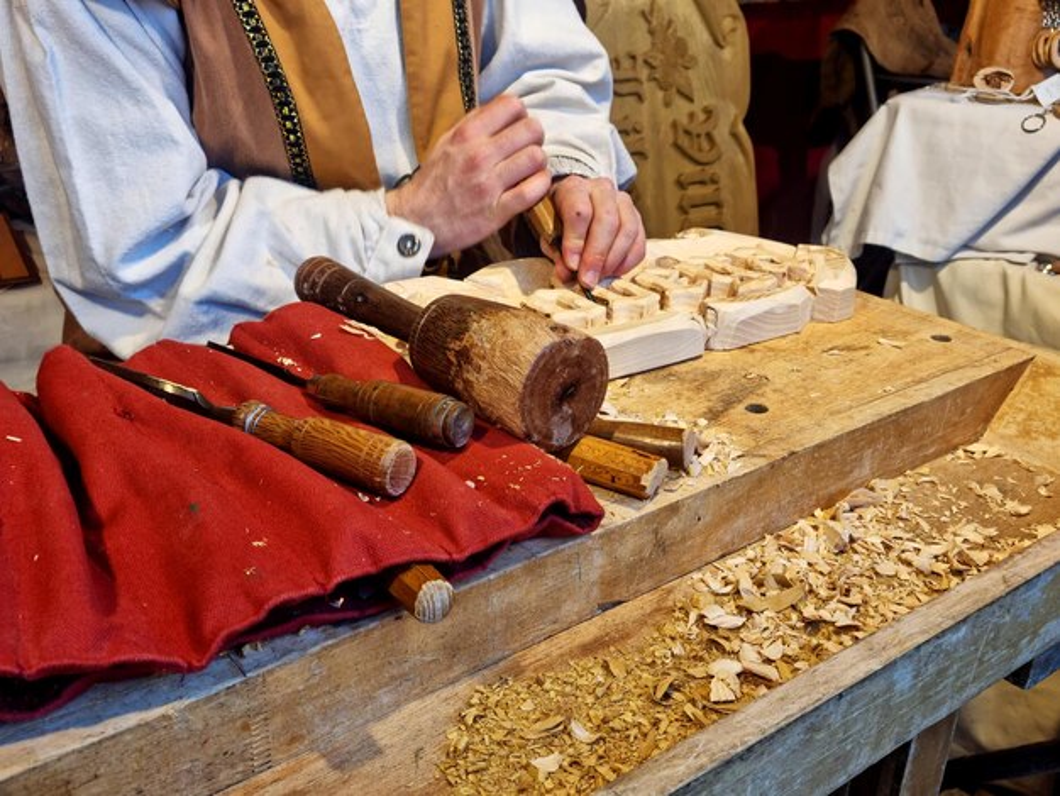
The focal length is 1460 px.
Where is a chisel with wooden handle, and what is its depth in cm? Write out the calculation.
Position in the image: (297, 436)
Endpoints: (90, 358), (412, 476)
Size in the image = √((412 − 90)² + (476 − 358)²) = 343 px
Real size ≈ 22.9 cm
Depth = focal length × real size / size in the image = 1460 × 22.9 / 343 = 97.5 cm
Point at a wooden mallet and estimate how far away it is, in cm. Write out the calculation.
Position in the image: (481, 353)
Endpoints: (298, 271), (596, 407)
Size in the image = √((596 − 298)² + (407 − 271)²) = 328 px
Real size ≈ 23.1 cm
Depth = focal length × real size / size in the image = 1460 × 23.1 / 328 = 102.8 cm
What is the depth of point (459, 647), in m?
0.984
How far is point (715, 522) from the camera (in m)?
1.079
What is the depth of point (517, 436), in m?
1.028
